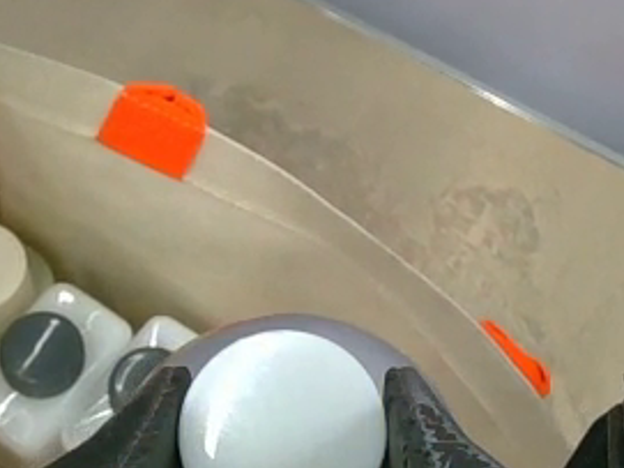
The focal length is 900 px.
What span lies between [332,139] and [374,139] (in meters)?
0.033

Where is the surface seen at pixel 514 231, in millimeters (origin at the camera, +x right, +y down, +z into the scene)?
(152, -2, 670)

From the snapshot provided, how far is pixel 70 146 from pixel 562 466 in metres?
0.239

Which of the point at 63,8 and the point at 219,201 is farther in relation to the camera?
the point at 63,8

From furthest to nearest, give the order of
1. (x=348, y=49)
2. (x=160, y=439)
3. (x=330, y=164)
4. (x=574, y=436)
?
(x=348, y=49) > (x=330, y=164) > (x=574, y=436) > (x=160, y=439)

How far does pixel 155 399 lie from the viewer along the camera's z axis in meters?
0.125

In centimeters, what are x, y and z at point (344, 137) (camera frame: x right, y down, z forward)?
(2.5, -7.4, 68.3)

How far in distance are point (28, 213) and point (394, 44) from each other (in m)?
0.391

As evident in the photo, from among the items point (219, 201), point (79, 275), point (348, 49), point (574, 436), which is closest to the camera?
point (219, 201)

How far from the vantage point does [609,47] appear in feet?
2.265

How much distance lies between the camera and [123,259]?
0.434 metres

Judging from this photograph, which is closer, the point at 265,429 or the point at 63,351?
the point at 265,429

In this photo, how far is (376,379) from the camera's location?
0.143 meters

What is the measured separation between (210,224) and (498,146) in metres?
0.374

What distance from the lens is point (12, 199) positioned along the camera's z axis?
0.444 m

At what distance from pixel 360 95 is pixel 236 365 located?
1.955 feet

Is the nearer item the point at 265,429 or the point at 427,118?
the point at 265,429

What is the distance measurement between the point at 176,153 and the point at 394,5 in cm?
44.0

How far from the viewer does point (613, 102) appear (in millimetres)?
727

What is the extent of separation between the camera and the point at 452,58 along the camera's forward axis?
0.773 m

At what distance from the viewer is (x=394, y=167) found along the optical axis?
0.678 m

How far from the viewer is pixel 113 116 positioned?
1.206 feet

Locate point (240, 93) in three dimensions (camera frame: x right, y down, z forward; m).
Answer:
(-0.054, -0.107, 0.685)
